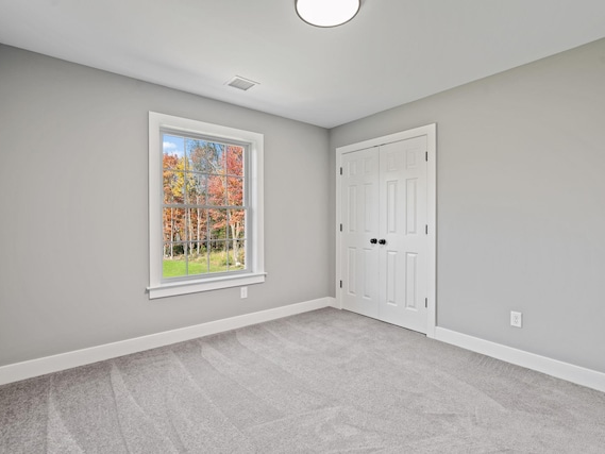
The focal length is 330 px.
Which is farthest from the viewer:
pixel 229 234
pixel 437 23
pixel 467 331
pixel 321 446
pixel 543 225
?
pixel 229 234

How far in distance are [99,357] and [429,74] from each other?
379 cm

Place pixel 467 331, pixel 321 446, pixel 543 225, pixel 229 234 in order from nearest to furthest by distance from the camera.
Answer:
pixel 321 446
pixel 543 225
pixel 467 331
pixel 229 234

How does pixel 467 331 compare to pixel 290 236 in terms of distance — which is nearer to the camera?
pixel 467 331

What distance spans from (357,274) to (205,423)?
105 inches

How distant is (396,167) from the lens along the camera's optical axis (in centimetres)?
369

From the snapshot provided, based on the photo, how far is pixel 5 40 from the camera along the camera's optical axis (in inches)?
97.3

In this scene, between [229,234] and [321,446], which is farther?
[229,234]

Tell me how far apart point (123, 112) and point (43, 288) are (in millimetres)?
1621

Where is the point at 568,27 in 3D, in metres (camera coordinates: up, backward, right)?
(1.34, -2.11, 1.78)

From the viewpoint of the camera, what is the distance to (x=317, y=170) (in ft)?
14.7

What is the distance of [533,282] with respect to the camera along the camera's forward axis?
263cm

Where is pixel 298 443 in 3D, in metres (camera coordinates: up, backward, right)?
(-1.18, -1.78, -0.02)

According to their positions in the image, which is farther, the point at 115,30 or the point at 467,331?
the point at 467,331

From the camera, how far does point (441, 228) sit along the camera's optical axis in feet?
10.7

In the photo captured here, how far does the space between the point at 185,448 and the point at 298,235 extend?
2791 mm

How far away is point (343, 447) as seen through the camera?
5.71 ft

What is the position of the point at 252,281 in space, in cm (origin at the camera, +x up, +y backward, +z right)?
(-63, -383, -58)

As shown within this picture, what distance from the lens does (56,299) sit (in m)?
2.71

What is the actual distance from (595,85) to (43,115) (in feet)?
13.8

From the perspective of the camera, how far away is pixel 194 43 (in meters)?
2.44

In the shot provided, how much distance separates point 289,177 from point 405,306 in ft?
6.90

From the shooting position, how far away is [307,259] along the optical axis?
439 centimetres
